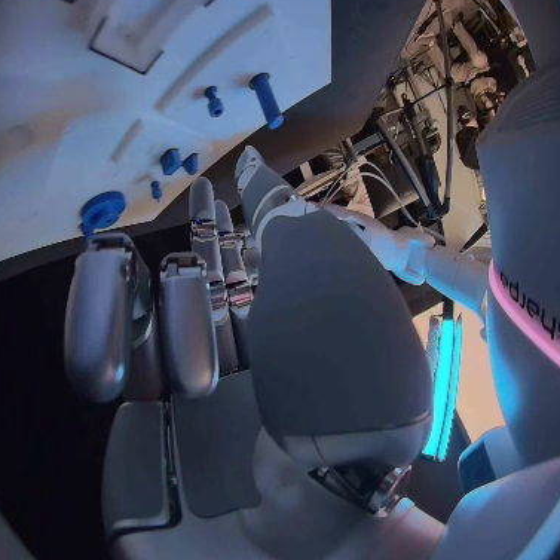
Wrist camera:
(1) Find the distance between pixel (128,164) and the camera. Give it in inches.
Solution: Close to 6.2 in.
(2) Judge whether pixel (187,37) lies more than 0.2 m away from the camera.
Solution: Nope
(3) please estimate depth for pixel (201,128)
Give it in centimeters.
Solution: It's 17.8 cm away.
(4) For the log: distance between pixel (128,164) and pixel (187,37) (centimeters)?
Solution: About 12.9 cm.
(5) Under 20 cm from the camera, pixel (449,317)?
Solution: Nope
